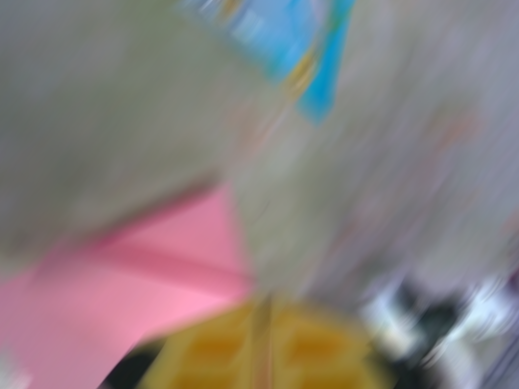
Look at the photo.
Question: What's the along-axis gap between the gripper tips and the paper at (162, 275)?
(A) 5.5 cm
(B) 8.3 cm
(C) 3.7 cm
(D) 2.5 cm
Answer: (C)

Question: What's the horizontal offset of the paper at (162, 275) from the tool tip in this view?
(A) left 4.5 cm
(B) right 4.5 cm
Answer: (A)

